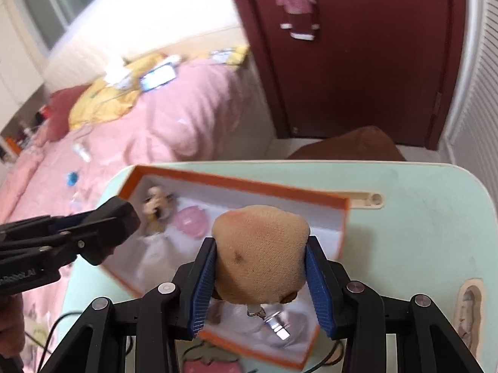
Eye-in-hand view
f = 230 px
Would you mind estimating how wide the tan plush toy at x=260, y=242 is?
4.1 cm

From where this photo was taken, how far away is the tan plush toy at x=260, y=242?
10.4 cm

